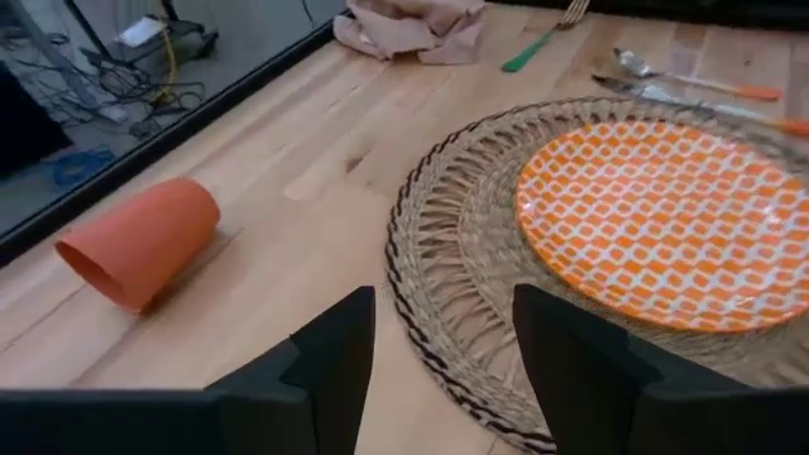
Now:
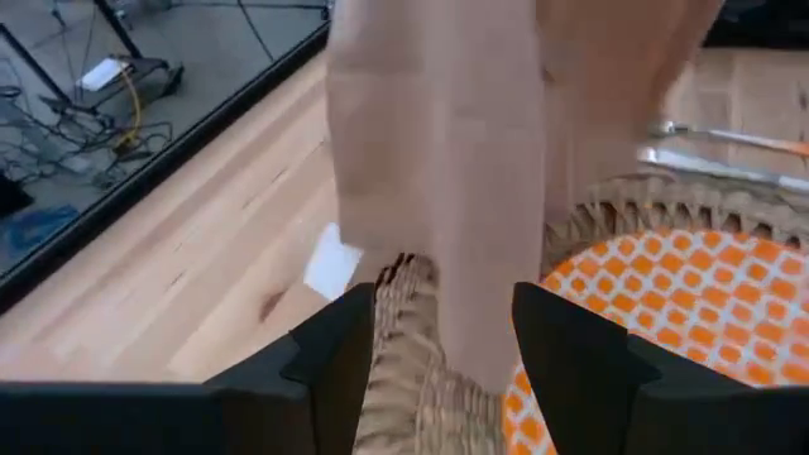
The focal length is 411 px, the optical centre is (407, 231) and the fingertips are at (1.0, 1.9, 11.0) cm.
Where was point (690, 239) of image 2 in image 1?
[645, 128]
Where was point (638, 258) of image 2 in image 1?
[611, 138]
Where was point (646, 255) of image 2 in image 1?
[616, 136]
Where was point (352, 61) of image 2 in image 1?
out of view
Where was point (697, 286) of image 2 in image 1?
[646, 155]
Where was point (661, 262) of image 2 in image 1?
[625, 141]
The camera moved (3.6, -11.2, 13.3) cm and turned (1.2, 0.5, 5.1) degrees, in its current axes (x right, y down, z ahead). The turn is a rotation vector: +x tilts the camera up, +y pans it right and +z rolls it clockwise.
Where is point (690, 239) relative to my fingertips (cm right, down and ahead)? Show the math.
Match in image 1: (645, 128)
Lens distortion: small
Without the rotation = (645, 128) rotated by (-1.2, -0.5, -5.1) degrees = (629, 117)
Disparity in y = 117 − 239 = -122 px
Pixels from centre = 117 − 231 = -114 px
Depth = (focal length × move down − pixels from centre × move ahead) ÷ disparity = (411 × (-11.2) − (-114) × 13.3) ÷ (-122) = (-4603.2 − (-1516.2)) ÷ (-122) = -3087 ÷ (-122) = 25.3 cm
Right of the camera ≈ 17.7 cm
Down from the camera ≈ 0.5 cm
Offset = (right, down, depth) − fingertips = (17.7, 0.5, 25.3) − (1.0, 1.9, 11.0) = (16.7, -1.4, 14.3) cm
Between the fingers? no
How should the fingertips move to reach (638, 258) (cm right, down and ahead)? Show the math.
Match in image 1: (611, 138)
Lens distortion: small
Without the rotation = (611, 138) rotated by (-1.2, -0.5, -5.1) degrees = (597, 130)
Disparity in y = 130 − 258 = -128 px
Pixels from centre = 130 − 231 = -101 px
Depth = (focal length × move down − pixels from centre × move ahead) ÷ disparity = (411 × (-11.2) − (-101) × 13.3) ÷ (-128) = (-4603.2 − (-1343.3)) ÷ (-128) = -3259.9 ÷ (-128) = 25.5 cm
Right of the camera ≈ 14.5 cm
Down from the camera ≈ 1.7 cm
Offset = (right, down, depth) − fingertips = (14.5, 1.7, 25.5) − (1.0, 1.9, 11.0) = (13.5, -0.2, 14.5) cm
Between the fingers? no
